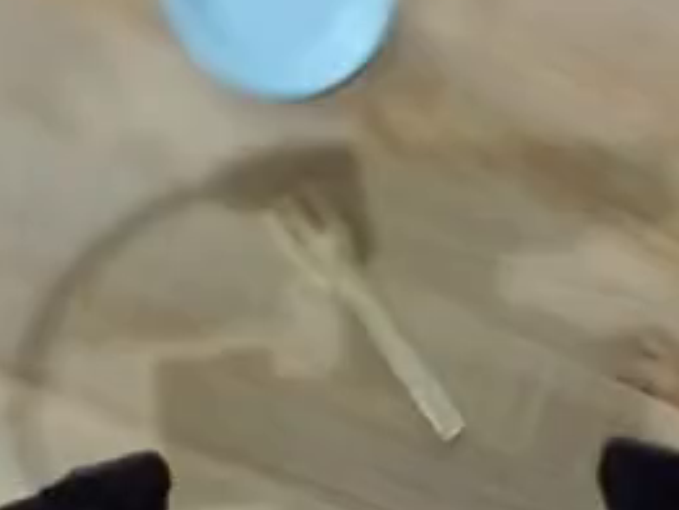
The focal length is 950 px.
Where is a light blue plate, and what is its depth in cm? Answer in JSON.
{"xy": [277, 1], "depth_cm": 33.4}
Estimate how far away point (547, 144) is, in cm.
36.3
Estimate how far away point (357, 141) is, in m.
0.352
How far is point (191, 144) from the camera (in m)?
0.344
